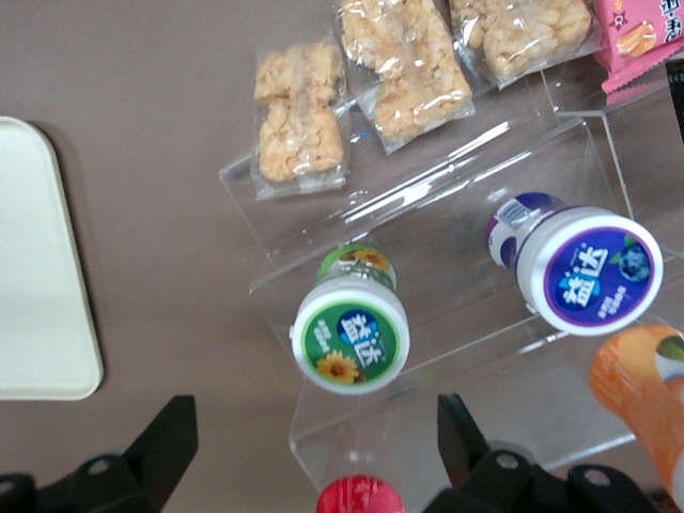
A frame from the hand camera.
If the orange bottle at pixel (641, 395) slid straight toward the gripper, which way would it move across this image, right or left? Left.
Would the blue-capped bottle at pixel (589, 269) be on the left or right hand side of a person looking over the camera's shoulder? Right.
